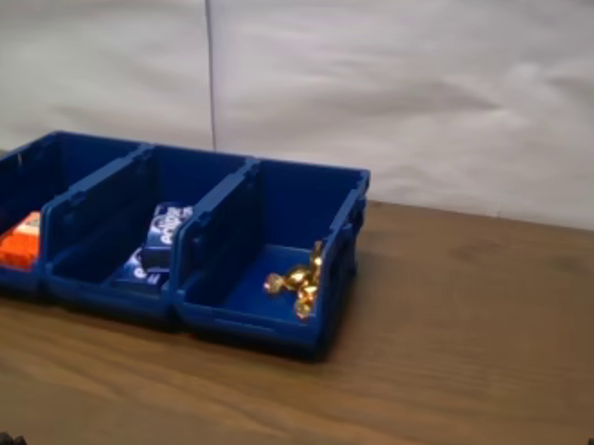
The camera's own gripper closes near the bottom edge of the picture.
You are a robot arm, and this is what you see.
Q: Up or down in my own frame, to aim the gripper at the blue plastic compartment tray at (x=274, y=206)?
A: down
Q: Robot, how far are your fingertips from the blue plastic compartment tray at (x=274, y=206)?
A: about 40.1cm
